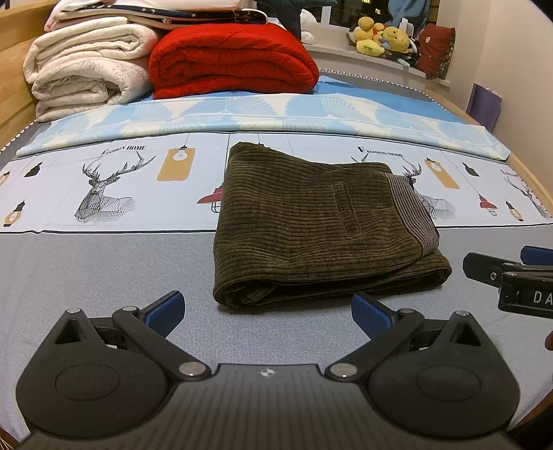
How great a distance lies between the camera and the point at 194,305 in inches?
10.73

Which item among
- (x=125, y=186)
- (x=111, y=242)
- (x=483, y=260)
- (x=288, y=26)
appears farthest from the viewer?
(x=288, y=26)

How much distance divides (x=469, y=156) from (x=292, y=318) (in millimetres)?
827

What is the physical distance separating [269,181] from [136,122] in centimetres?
52.3

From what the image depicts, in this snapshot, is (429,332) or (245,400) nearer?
(245,400)

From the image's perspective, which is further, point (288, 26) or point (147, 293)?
point (288, 26)

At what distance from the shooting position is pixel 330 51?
1063mm

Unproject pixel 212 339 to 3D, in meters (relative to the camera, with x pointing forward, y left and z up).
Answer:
(0.245, 0.060, -0.112)

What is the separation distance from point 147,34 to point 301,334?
0.96m

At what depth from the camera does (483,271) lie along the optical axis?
13.2 cm

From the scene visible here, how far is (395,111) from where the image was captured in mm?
792

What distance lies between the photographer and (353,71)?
1133 millimetres

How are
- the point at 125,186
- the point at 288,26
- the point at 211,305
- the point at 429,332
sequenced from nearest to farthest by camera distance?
1. the point at 429,332
2. the point at 211,305
3. the point at 125,186
4. the point at 288,26

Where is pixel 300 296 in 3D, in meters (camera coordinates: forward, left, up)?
(0.259, -0.031, -0.067)

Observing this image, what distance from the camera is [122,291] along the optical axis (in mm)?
275

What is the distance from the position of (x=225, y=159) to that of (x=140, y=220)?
21.2cm

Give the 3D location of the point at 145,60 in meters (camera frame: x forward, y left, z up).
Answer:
(0.673, 0.435, 0.596)

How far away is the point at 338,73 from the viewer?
3.649ft

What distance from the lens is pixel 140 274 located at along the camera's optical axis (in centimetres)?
29.5

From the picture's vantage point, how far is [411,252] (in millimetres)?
260

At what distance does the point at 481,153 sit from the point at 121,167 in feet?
3.63

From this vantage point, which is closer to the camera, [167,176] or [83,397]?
[83,397]

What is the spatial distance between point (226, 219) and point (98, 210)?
25.4 cm
